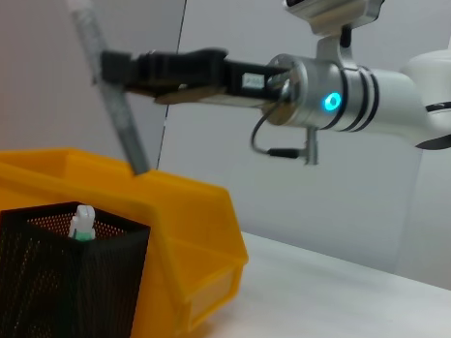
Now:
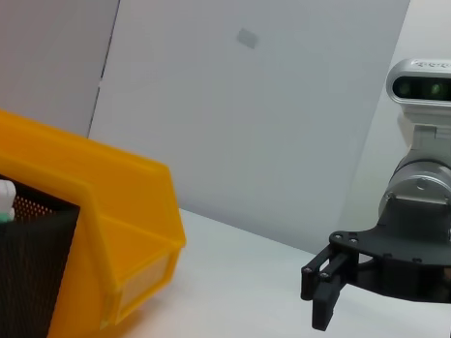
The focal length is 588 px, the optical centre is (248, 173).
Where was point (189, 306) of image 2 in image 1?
[255, 319]
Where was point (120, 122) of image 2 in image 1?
[185, 155]
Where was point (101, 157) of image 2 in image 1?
[167, 185]
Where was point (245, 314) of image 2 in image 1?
[309, 326]
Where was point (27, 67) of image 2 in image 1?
[100, 111]
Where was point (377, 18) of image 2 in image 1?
[423, 37]
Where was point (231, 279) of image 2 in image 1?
[295, 295]
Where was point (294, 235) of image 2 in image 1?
[357, 253]
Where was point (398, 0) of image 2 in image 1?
[442, 18]
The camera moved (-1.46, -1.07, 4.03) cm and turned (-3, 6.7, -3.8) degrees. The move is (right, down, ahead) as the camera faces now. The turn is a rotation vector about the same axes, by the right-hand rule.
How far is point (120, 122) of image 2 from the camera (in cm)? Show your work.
Match in image 1: (185, 155)
Lens distortion: small
Without the rotation = (185, 155) rotated by (3, -6.7, 3.8) degrees = (116, 117)
Disparity in y = 117 - 122 = -5 px, too small to triangulate
Estimated depth ≈ 88.7 cm
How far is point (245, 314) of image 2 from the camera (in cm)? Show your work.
Match in image 1: (309, 326)
Lens distortion: small
Without the rotation = (309, 326) rotated by (3, -6.7, 3.8) degrees = (231, 294)
Disparity in y = 294 - 314 = -20 px
Pixels from centre = 294 - 173 = 121 px
Depth = (focal length · move down - pixels from centre · move ahead) / disparity = (588 · (-1.07) - 121 · 4.03) / (-20) = (-629.16 - 487.63) / (-20) = -1116.79 / (-20) = 55.8 cm
